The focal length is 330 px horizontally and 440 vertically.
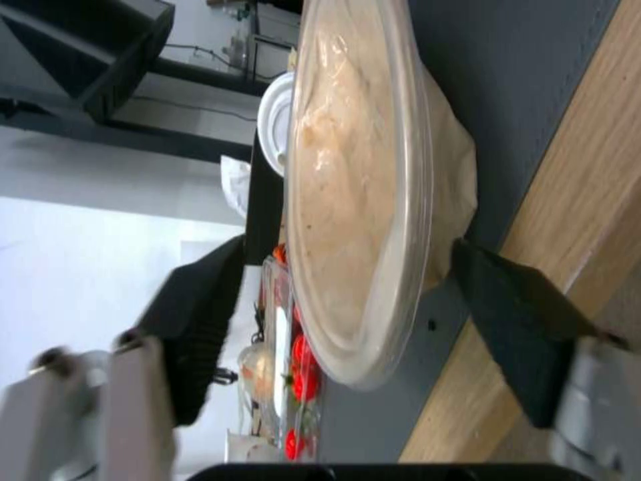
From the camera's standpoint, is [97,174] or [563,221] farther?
[97,174]

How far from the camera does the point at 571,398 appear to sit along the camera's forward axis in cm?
7.9

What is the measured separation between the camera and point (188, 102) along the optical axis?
45.03 inches

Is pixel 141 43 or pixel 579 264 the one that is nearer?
pixel 579 264

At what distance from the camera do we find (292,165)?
0.249 meters

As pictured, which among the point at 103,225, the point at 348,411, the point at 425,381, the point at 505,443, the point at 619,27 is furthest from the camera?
the point at 103,225

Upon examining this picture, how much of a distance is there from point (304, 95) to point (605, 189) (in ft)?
0.625

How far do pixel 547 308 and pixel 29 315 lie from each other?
1.155 meters

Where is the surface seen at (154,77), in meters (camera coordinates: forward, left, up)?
(1.187, 0.614, 0.458)

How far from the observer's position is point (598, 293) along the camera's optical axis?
0.108m

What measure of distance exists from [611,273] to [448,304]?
0.073m

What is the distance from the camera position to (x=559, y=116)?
11.7cm

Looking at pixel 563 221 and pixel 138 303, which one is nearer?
pixel 563 221

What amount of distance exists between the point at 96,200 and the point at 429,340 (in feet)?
2.849

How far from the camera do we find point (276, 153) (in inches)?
13.66

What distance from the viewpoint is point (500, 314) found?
0.104 meters

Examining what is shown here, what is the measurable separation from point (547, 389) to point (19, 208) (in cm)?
100.0

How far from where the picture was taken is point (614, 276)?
0.104m

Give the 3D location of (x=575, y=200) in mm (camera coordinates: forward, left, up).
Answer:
(110, -87, 11)

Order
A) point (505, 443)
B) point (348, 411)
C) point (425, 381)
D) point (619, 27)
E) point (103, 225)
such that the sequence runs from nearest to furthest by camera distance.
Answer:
point (619, 27), point (505, 443), point (425, 381), point (348, 411), point (103, 225)

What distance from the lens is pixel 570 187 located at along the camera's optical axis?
112 mm

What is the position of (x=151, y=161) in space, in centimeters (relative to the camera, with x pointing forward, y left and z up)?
(93.3, 49.0, 17.6)

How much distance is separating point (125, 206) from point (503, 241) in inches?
34.45
